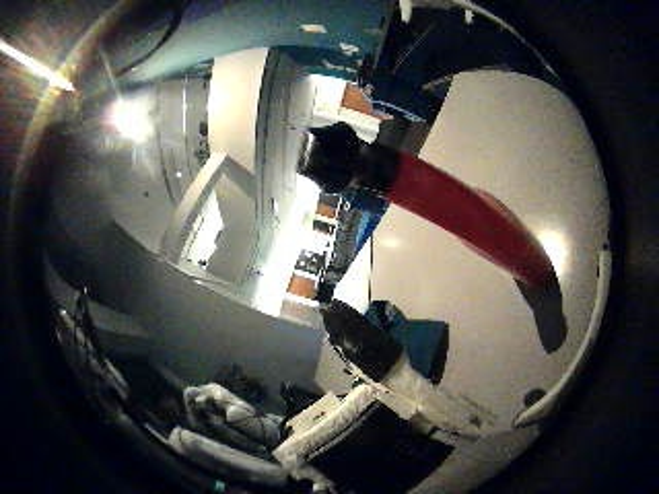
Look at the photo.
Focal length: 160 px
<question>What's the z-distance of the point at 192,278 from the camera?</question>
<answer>210.3 cm</answer>
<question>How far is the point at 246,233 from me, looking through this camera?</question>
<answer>430.4 cm</answer>
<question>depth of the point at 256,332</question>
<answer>192.0 cm</answer>
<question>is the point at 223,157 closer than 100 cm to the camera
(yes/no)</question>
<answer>no</answer>
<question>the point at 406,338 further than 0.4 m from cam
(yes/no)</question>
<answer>no</answer>
